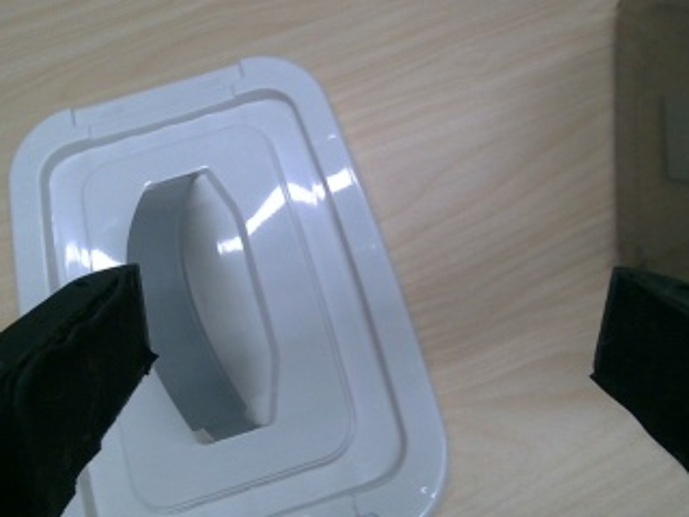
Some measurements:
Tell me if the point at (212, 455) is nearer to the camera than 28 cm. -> yes
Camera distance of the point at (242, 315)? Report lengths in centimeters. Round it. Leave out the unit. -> 22
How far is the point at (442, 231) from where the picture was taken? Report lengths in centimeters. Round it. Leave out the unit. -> 23
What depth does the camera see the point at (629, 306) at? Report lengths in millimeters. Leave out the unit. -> 83
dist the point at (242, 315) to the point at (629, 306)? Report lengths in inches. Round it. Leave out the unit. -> 7
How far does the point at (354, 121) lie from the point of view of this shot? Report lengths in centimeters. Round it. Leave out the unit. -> 25
